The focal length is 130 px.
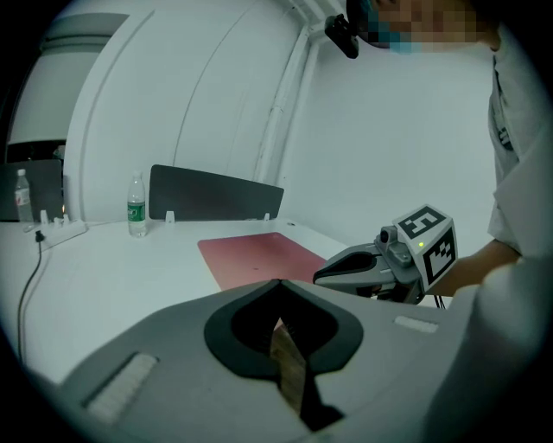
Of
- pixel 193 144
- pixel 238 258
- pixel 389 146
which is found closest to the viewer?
pixel 238 258

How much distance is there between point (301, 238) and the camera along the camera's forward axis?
29.63 inches

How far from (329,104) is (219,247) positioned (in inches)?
51.08

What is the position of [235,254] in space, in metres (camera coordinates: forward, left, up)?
(0.431, 0.146, -0.123)

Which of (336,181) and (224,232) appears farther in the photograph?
(336,181)

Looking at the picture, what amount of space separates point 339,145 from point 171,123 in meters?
1.032

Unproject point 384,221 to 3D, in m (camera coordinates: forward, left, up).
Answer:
(0.684, -0.667, -0.017)

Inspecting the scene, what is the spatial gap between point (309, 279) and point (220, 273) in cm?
27.5

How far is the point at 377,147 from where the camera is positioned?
673 millimetres

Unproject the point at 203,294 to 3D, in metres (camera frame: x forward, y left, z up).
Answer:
(0.245, 0.166, -0.169)

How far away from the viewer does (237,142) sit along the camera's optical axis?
699 mm

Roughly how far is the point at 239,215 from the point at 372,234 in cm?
84.8

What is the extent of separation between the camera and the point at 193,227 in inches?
20.55

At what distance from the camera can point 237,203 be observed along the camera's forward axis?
2.356 ft

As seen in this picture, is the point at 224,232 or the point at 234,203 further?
the point at 234,203

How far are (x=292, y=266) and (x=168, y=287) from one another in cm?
38.0

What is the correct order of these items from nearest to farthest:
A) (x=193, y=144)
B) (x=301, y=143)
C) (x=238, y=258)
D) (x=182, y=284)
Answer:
(x=182, y=284), (x=238, y=258), (x=193, y=144), (x=301, y=143)

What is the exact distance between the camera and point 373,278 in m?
0.128

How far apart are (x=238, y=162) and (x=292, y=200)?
54.9 cm

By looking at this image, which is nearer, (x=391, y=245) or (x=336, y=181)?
(x=391, y=245)

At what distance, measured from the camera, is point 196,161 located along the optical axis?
1.922ft

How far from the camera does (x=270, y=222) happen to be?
2.956ft

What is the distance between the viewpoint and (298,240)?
0.707m
